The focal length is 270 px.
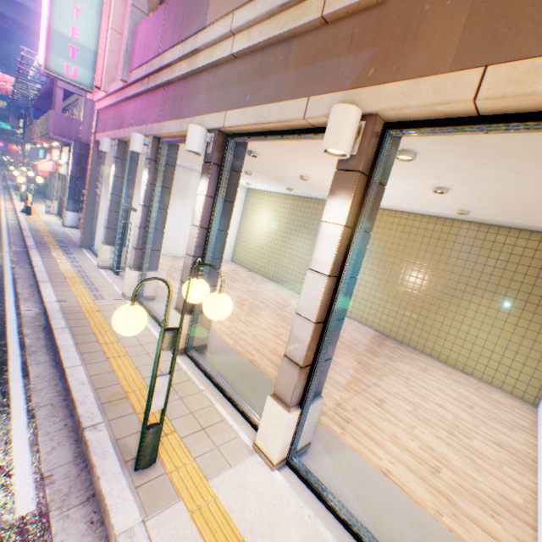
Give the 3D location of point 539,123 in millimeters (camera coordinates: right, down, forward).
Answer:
(1986, -1095, 2008)

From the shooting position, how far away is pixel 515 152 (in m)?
3.08

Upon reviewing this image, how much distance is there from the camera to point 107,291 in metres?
7.50

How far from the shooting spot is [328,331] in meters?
3.25

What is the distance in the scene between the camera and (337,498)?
10.7 feet

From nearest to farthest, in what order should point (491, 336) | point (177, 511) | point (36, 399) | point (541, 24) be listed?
point (541, 24) < point (177, 511) < point (36, 399) < point (491, 336)

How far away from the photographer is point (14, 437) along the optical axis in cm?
322

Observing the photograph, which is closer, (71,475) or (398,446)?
(71,475)

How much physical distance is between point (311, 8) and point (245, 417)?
17.8 feet

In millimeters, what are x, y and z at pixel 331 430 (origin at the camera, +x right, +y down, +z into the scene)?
(975, 2570, 4363)

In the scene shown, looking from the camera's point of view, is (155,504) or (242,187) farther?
(242,187)

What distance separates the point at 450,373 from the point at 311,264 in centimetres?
741

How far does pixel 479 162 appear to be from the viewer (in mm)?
3613

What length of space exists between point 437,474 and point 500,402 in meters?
4.40

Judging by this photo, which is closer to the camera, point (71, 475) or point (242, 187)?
point (71, 475)

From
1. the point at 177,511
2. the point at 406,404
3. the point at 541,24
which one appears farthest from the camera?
the point at 406,404

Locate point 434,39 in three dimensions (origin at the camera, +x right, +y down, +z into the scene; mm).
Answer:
(1408, -1990, 2328)

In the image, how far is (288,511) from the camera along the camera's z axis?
296cm

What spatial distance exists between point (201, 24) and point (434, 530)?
8117 millimetres

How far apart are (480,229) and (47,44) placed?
46.3 feet

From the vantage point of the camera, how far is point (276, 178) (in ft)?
30.5

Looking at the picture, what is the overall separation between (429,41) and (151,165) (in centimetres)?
621

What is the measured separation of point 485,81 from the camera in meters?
2.06
